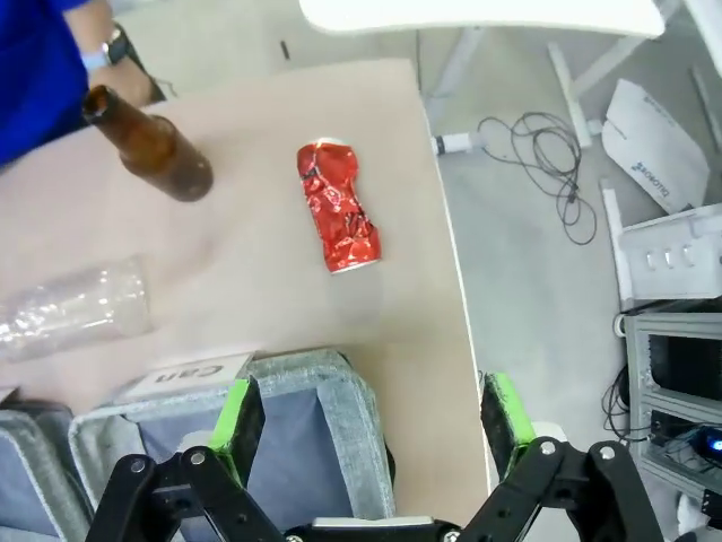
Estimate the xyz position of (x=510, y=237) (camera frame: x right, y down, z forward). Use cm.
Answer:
(48.9, -11.1, 128.2)

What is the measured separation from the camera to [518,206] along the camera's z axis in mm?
1291

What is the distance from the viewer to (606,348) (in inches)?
50.28

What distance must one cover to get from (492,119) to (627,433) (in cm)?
128.2

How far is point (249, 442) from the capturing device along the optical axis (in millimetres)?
113

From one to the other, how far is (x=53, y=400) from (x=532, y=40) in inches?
70.01

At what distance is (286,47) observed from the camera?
127.5 centimetres

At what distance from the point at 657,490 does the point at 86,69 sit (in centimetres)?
212.6

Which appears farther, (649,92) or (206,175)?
(649,92)

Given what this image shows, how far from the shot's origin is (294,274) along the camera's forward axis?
39.8 cm

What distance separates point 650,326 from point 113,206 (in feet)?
4.701

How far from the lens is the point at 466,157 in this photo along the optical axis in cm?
129.2

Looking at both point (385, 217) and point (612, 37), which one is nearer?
point (385, 217)

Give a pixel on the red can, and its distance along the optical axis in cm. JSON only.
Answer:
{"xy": [337, 206], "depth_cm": 36.5}

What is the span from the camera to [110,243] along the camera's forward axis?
389 mm

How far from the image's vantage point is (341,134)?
1.345ft

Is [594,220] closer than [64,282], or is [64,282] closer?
[64,282]

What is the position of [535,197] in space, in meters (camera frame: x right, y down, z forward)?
(0.592, -0.254, 1.296)
